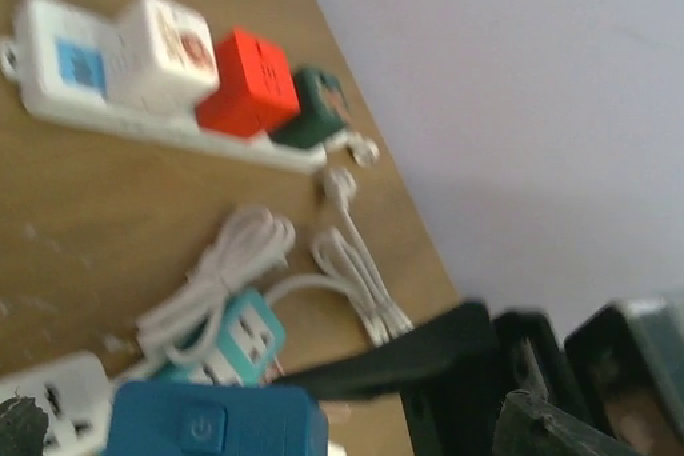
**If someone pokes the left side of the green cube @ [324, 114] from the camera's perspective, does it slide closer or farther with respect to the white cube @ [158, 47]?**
farther

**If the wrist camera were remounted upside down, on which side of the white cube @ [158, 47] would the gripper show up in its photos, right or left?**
left

